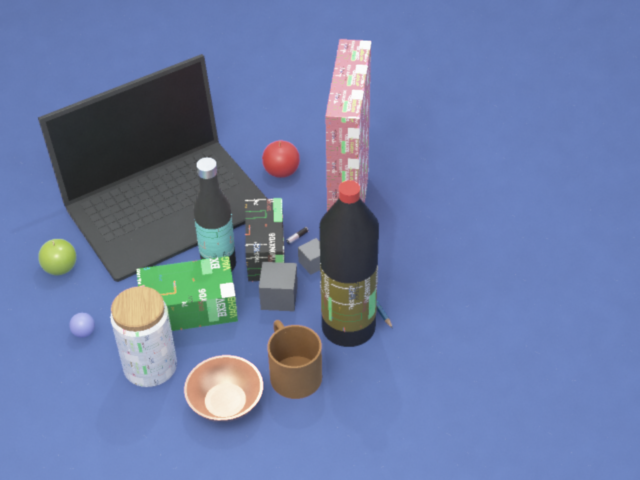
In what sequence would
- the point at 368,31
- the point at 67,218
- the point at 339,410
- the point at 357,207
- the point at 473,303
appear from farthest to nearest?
the point at 368,31, the point at 67,218, the point at 473,303, the point at 339,410, the point at 357,207

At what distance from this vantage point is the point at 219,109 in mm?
2143

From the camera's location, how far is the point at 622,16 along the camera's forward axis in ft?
7.65

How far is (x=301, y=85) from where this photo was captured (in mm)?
2190

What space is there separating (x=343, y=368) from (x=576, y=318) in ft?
1.28

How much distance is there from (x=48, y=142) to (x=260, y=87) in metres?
0.50

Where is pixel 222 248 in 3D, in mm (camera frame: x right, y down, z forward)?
(-161, 14, 1798)

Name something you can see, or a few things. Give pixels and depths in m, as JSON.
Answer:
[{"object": "box", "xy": [194, 291], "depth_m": 1.735}, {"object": "cube", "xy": [310, 256], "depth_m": 1.821}]

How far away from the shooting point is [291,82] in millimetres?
2197

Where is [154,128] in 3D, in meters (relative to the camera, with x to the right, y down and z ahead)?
(-0.298, -0.201, 1.960)

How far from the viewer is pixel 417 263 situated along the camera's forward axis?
6.093 ft

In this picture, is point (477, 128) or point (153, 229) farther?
point (477, 128)

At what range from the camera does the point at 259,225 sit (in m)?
1.82

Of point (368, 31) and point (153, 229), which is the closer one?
point (153, 229)

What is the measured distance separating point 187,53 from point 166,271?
0.67 m

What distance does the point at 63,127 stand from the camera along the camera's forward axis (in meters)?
1.85

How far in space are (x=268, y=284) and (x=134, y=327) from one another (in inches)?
10.27

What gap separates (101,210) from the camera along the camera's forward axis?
1.94 metres
